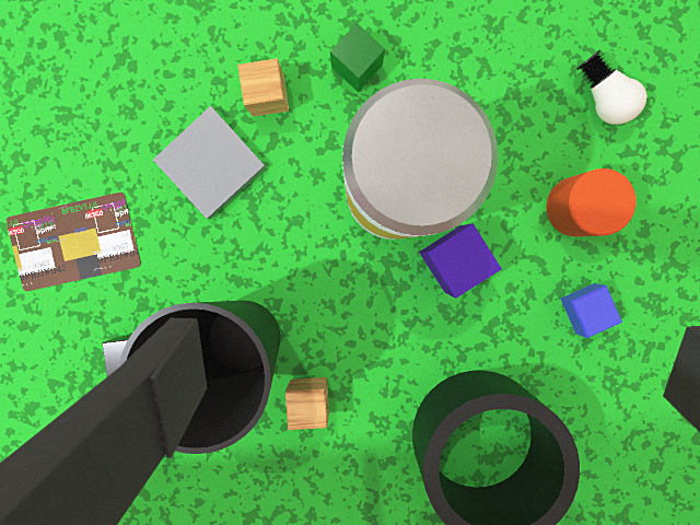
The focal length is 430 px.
1. Which has the larger depth value, the can @ (418,160) or the cube @ (459,260)?
the cube
2. depth check: the block @ (307,404) vs the point at (363,116), which is farther
the block @ (307,404)
3. From the camera, how far is the cup @ (223,368)?
about 296 mm
4. Report the depth value at the cylinder @ (592,203).
about 265 mm
5. Camera-to-point at (54,141) range?
about 298 mm
6. Depth reading at the point at (198,184)?
about 291 mm
